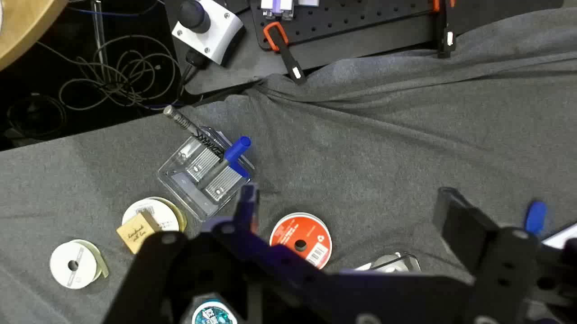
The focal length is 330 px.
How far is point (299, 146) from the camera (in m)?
0.553
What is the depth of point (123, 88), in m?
1.449
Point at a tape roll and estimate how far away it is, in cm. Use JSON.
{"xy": [161, 212], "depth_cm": 57.0}
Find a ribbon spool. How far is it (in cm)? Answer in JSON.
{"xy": [77, 261], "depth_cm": 59.6}
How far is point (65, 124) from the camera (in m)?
1.487
